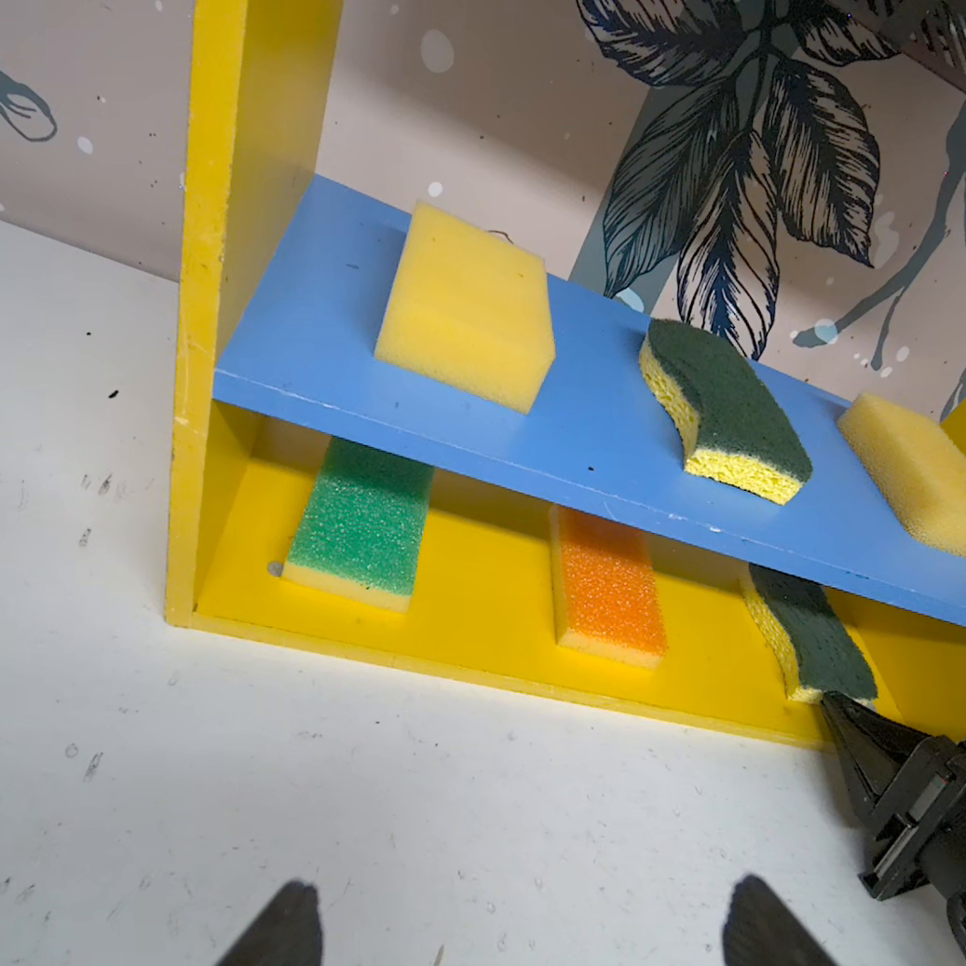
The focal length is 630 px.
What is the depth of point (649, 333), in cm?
35.8
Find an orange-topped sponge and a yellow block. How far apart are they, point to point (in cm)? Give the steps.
Orange-topped sponge: pixel (606, 591), depth ≈ 40.1 cm
Yellow block: pixel (469, 328), depth ≈ 25.3 cm
Difference in the image plane ≈ 13.3 cm
Depth difference = 40.1 - 25.3 = 14.8 cm
Total distance = √(difference in the image plane² + depth difference²) = √(13.3² + 14.8²) = 19.9 cm
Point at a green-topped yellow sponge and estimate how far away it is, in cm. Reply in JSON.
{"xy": [823, 665], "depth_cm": 44.0}
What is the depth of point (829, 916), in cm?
34.9
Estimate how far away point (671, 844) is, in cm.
33.8
